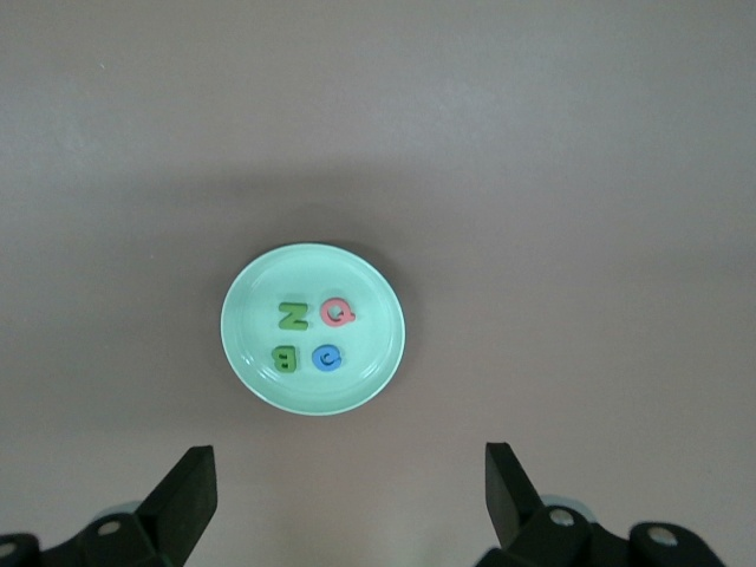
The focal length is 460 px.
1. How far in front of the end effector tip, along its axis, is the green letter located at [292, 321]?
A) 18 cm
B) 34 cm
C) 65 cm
B
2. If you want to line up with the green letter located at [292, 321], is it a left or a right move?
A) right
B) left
B
